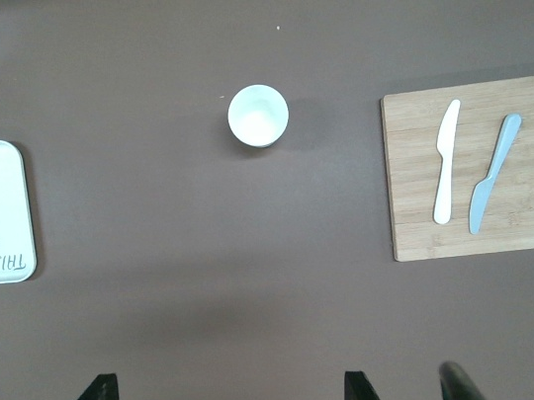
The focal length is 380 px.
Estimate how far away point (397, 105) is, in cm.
53.7
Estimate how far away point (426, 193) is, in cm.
54.4
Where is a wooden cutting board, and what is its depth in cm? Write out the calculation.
Pixel: (527, 216)
Edge pixels: (474, 84), (491, 252)
Apparent size = sqrt((491 - 474)^2 + (252 - 84)^2) = 169 px
Physical size: about 23.9 cm
Distance = focal length * physical size / apparent size = 380 * 23.9 / 169 = 53.7 cm
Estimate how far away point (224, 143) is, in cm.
56.7
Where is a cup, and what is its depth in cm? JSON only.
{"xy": [257, 111], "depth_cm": 53.7}
